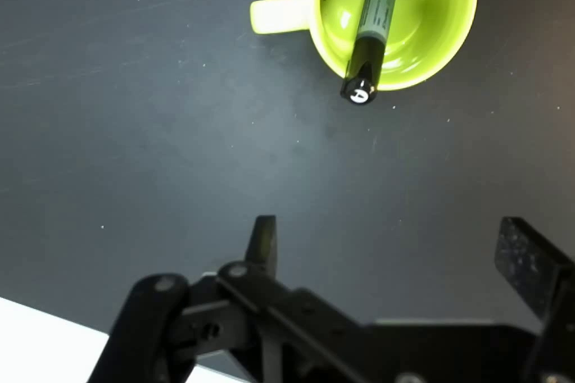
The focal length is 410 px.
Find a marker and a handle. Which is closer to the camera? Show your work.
Marker: pixel (358, 90), depth ≈ 20.7 cm
Handle: pixel (279, 14), depth ≈ 22.8 cm
Comparison: 20.7 < 22.8
Closer: marker
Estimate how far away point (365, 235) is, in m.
0.38
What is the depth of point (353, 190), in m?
0.36
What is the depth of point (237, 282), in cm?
11.0
